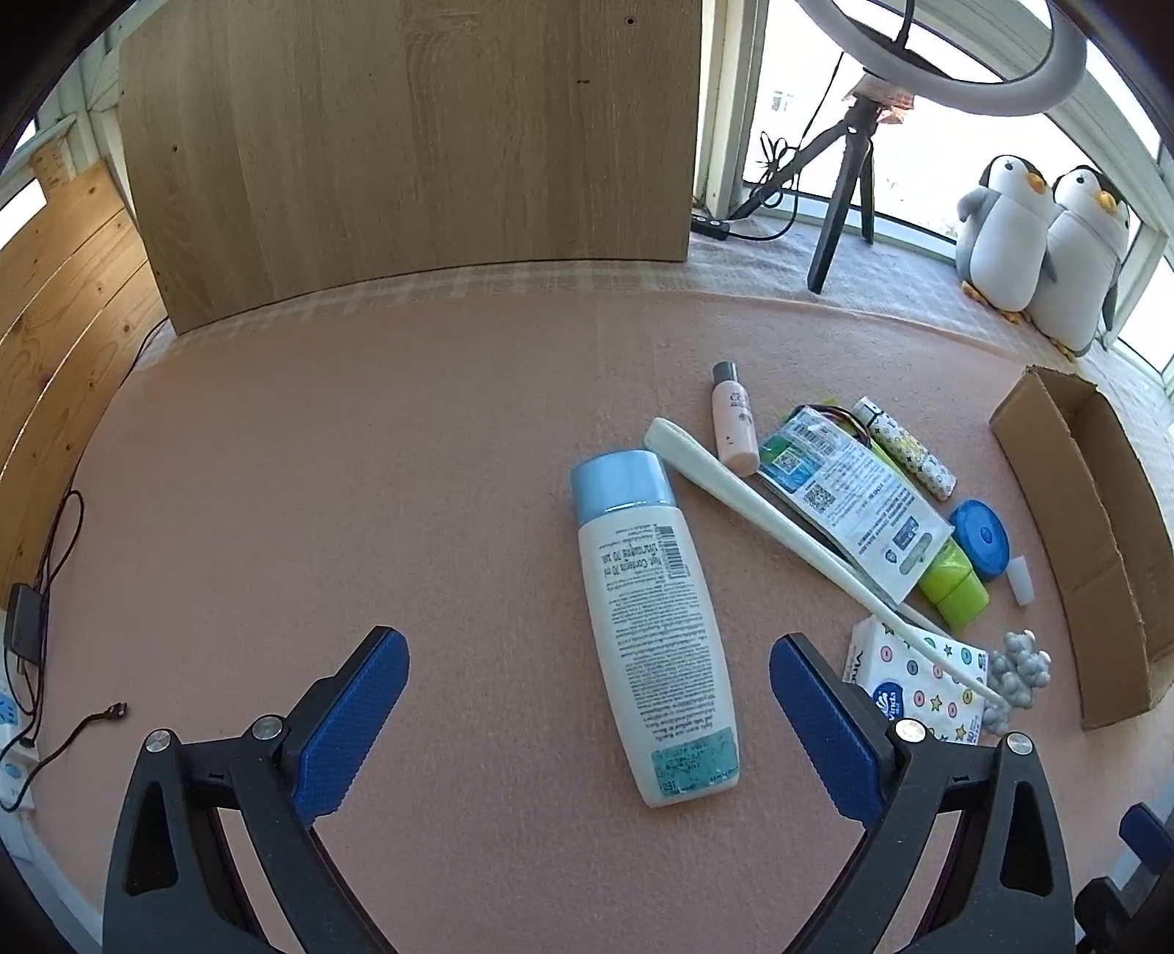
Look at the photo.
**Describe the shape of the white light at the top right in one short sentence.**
It is shaped like a ring.

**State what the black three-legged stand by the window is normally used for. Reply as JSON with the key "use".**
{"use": "holding up a light or camera"}

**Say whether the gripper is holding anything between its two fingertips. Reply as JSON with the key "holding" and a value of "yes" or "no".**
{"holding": "no"}

**how wide would u say the white lotion bottle at (650, 624) is**
2.0 in.

**How far off is the long white shoehorn at (793, 544) from the white lotion bottle at (650, 624)?**
3.3 in.

